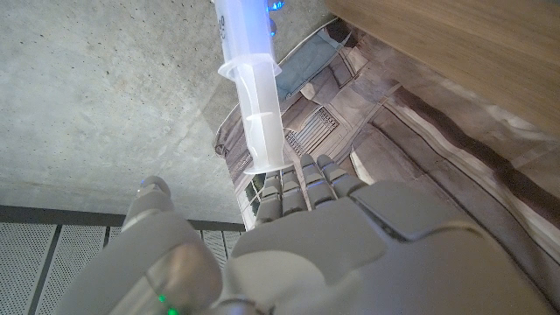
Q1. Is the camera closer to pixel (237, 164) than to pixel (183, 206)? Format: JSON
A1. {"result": true}

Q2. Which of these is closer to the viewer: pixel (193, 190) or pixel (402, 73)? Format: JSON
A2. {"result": "pixel (402, 73)"}

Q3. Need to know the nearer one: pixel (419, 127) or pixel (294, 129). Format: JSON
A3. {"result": "pixel (419, 127)"}

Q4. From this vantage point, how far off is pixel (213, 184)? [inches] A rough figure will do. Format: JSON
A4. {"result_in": 54}

